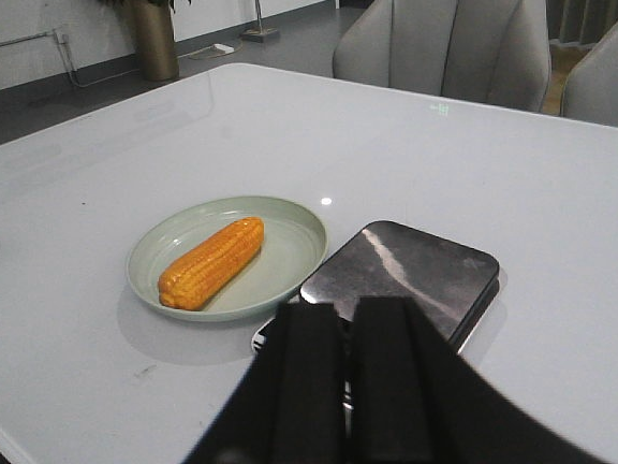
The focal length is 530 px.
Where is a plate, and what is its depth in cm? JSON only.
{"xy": [295, 243], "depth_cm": 56.2}
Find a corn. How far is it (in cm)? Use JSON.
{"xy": [200, 273], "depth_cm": 47.2}
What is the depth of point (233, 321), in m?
0.476
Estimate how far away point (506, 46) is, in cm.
109.1
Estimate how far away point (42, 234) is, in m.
0.617
